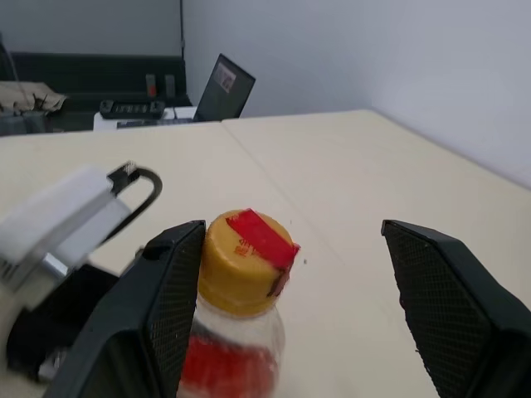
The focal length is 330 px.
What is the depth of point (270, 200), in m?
0.439
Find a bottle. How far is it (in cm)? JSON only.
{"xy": [250, 346], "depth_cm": 12.2}
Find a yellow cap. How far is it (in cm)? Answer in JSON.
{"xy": [238, 282], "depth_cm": 9.2}
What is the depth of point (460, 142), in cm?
61.6
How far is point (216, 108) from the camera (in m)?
0.975
